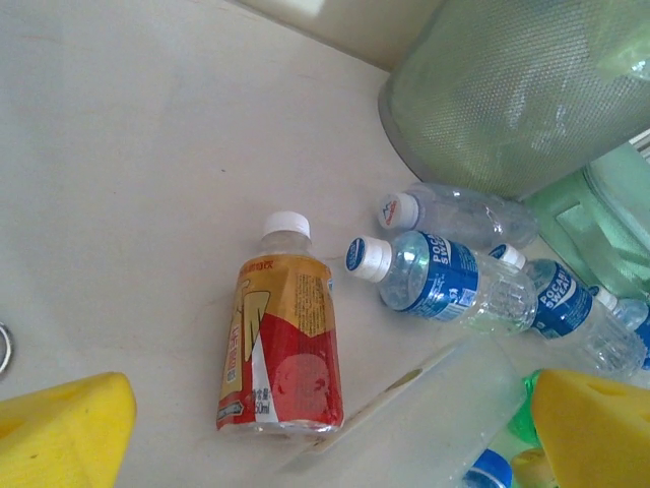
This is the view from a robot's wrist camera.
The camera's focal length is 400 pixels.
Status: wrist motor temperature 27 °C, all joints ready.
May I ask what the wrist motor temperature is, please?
The wrist motor temperature is 27 °C.
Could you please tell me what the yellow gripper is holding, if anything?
Nothing at the moment.
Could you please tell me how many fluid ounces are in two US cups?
There are 16 US fluid ounces in two US cups.
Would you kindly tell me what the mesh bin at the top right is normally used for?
It is normally used for collecting rubbish.
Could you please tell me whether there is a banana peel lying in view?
No, there is no banana peel in view.
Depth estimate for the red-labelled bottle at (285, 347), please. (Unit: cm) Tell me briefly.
19.5 centimeters.
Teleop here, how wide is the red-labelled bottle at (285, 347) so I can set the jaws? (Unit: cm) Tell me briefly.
5.7 centimeters
